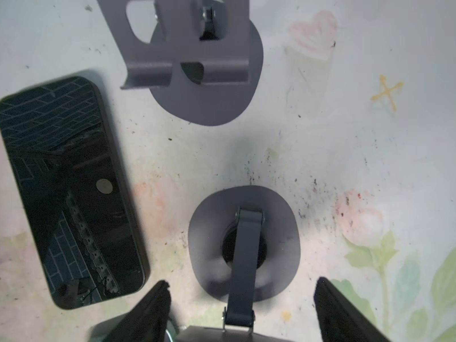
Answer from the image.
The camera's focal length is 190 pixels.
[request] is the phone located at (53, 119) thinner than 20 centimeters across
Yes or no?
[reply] Yes.
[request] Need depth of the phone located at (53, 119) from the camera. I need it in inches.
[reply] 5.3 inches.
